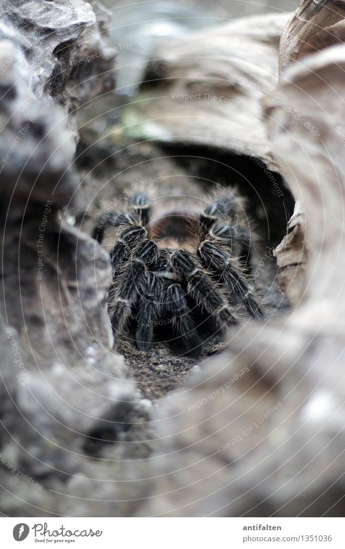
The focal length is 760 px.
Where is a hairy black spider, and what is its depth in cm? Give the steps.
Position in the image: (179, 269)
Edge pixels: (109, 298), (250, 238)
Span in the image = sqrt((250 - 109)^2 + (298 - 238)^2) = 153 px
Physical span ≈ 8.0 cm
Distance from the camera = focal length * physical span / span in the image = 760 * 8.0 / 153 = 39.7 cm
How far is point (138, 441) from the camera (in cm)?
30.8
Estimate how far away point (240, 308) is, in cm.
38.6
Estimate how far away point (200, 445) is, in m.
0.305
